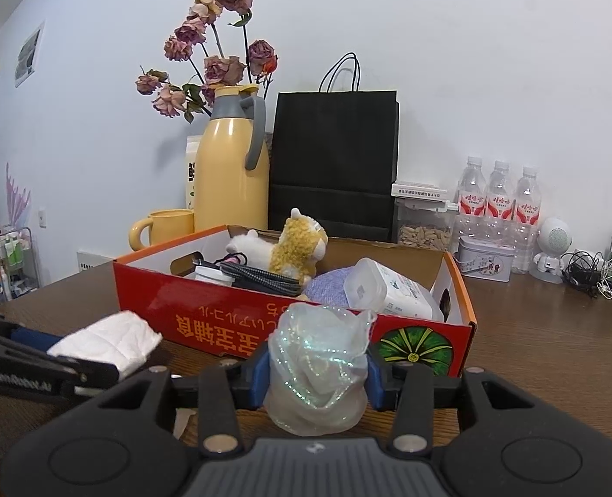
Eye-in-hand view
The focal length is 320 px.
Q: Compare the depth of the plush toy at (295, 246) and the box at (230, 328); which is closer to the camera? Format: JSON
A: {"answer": "box"}
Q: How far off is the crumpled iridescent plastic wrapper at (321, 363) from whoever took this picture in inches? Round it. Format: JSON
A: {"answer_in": 4}
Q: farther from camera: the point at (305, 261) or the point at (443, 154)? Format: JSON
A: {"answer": "point at (443, 154)"}
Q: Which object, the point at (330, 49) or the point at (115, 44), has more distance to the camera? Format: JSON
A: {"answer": "point at (115, 44)"}
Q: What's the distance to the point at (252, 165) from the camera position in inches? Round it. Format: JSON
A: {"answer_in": 20}
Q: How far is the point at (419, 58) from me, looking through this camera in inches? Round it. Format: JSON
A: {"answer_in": 24}
